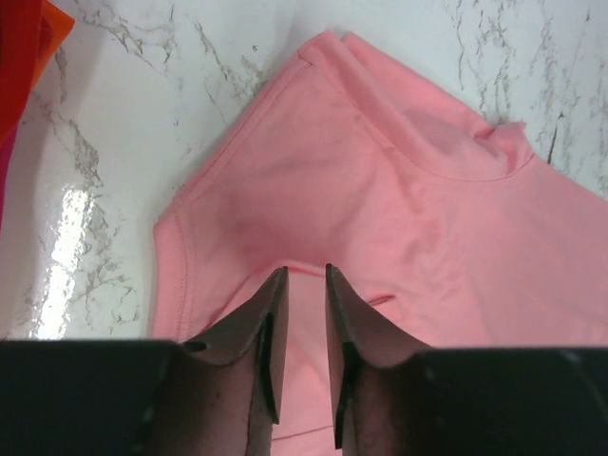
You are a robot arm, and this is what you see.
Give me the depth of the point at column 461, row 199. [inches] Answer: 11.2
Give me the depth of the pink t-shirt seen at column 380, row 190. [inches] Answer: 10.1
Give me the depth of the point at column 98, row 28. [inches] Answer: 7.1
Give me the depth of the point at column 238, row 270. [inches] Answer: 8.8
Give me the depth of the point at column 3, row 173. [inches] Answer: 6.7
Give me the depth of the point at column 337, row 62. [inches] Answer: 8.4
